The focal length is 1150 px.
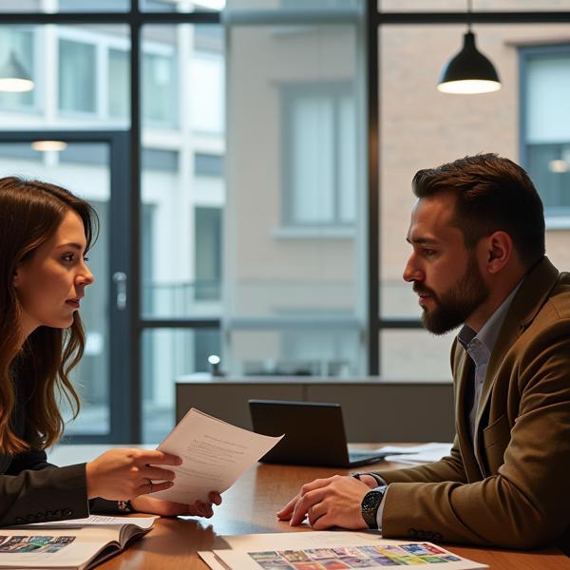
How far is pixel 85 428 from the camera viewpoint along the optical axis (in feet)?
22.4

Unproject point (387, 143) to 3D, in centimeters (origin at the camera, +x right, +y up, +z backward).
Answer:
(64, 88, -721)

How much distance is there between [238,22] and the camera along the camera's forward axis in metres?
6.41

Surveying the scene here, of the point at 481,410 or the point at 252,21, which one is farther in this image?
the point at 252,21

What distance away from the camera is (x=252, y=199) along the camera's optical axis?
21.1 ft

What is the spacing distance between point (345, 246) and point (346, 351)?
0.58 meters

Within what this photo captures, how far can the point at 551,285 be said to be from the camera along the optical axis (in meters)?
2.10

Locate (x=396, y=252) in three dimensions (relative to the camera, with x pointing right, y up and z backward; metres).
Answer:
(0.65, 0.19, -6.74)

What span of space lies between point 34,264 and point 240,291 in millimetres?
4189

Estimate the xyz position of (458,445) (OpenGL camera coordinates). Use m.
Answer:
(0.36, -0.33, -2.40)

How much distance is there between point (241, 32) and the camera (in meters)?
6.43

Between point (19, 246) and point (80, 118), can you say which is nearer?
point (19, 246)

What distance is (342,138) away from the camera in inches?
255

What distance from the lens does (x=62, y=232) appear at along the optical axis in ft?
7.34

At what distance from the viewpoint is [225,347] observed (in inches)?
252

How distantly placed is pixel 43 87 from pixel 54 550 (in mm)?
5453

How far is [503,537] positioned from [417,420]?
2.79 m

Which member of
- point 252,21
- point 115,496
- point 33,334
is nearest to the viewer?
point 115,496

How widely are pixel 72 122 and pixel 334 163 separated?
1586mm

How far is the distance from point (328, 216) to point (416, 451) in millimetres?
3603

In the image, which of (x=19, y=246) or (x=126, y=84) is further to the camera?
(x=126, y=84)

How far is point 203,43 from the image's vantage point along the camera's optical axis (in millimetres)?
6722

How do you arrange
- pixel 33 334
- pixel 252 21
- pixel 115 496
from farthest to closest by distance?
pixel 252 21 → pixel 33 334 → pixel 115 496
